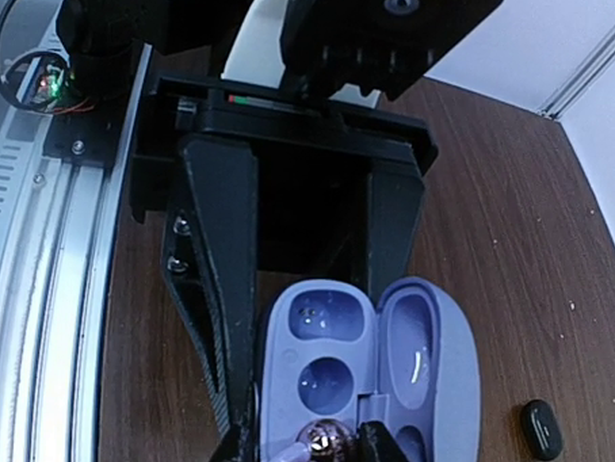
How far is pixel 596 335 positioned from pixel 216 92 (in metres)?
0.58

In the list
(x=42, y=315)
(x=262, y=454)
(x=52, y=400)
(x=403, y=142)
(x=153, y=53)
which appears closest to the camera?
(x=262, y=454)

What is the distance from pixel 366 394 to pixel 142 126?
100 mm

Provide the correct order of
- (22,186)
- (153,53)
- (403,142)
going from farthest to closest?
(153,53) > (22,186) > (403,142)

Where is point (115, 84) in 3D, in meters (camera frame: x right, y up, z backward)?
(-0.180, 0.135, -0.389)

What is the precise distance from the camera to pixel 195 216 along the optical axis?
113 mm

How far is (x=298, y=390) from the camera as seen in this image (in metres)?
0.10

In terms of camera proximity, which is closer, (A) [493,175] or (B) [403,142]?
(B) [403,142]

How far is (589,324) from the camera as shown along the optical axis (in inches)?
20.19

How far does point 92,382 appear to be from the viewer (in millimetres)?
294

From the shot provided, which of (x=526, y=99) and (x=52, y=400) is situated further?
(x=526, y=99)

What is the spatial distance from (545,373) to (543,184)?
300 millimetres

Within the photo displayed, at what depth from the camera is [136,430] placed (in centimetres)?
29.0

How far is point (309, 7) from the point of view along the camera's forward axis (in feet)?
0.28

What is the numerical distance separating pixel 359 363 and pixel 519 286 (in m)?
0.46

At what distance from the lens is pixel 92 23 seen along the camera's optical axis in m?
0.30

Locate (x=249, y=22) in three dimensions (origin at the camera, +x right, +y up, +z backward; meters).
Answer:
(-0.017, 0.060, -0.123)

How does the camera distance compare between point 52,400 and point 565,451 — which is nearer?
point 52,400

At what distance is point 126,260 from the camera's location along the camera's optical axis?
1.145 ft

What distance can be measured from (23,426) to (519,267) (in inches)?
20.57

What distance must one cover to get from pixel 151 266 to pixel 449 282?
29.2 centimetres

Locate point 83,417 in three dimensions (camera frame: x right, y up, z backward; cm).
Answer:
(-15.6, -13.4, -27.9)

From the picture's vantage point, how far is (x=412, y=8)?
0.08 metres
